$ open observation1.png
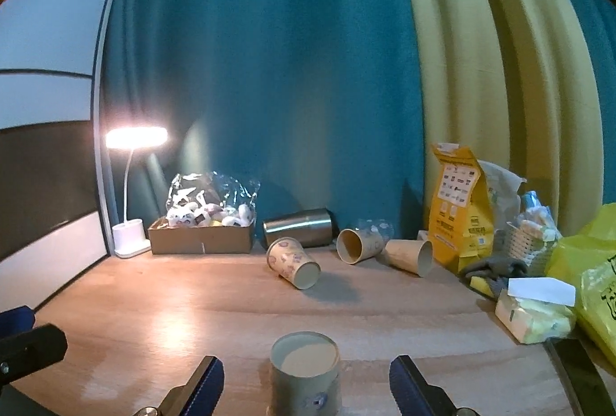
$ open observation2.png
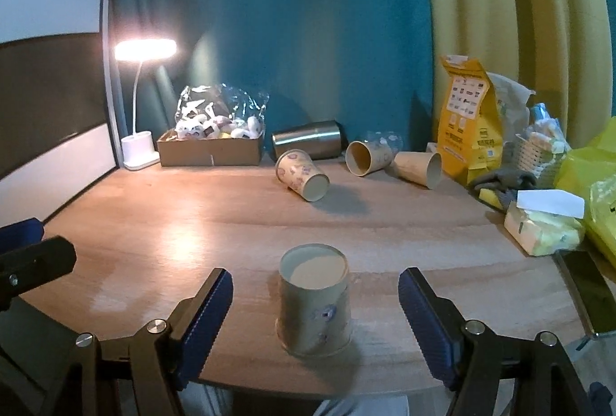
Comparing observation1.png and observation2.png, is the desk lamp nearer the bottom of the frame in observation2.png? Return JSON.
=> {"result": "no"}
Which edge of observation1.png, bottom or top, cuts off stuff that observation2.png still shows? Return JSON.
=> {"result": "bottom"}
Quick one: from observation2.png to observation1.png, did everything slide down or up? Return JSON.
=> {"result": "down"}
